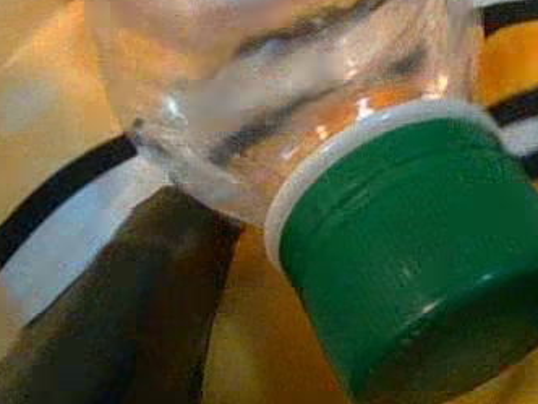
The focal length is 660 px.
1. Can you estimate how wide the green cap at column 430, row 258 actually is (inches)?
1.2
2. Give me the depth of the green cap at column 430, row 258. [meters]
0.066
